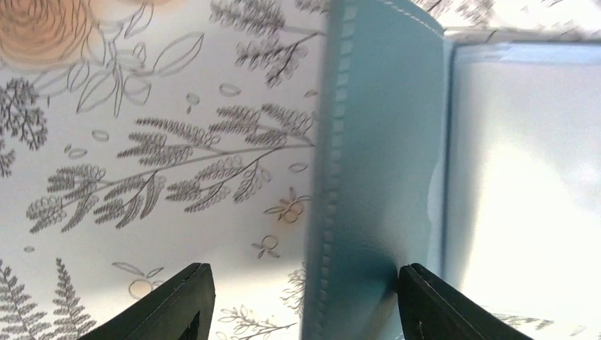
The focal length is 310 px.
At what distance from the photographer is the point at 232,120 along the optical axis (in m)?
0.110

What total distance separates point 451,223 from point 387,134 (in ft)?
0.154

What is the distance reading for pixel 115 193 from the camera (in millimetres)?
109

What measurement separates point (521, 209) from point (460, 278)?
38 mm

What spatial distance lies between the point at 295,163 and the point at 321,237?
3.0 cm

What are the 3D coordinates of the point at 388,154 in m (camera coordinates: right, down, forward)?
(0.032, -0.005, 0.111)

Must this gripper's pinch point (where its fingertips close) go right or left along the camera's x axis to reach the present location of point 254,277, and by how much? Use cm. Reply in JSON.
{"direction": "left", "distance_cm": 2.0}

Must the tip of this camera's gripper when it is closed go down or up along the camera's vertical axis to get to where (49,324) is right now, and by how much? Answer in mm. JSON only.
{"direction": "down", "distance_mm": 24}

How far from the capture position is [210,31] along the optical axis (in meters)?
0.105

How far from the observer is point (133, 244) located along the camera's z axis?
113mm

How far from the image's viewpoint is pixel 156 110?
107mm

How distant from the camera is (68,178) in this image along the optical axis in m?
0.107

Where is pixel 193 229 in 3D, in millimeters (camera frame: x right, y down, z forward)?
(-40, 22, 114)

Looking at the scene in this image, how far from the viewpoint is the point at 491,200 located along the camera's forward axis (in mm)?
123

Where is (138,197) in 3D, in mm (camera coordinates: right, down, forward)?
(-59, 10, 110)

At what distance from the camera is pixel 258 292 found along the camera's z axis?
12.0cm

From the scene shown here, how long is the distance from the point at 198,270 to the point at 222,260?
0.033m

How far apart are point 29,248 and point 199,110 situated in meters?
0.079

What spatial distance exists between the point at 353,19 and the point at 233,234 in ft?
0.292

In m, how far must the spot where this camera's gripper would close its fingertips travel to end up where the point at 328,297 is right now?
0.026

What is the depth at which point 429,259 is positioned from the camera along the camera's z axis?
0.124 metres

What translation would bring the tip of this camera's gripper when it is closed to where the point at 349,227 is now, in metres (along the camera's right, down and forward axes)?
(0.015, -0.013, 0.017)
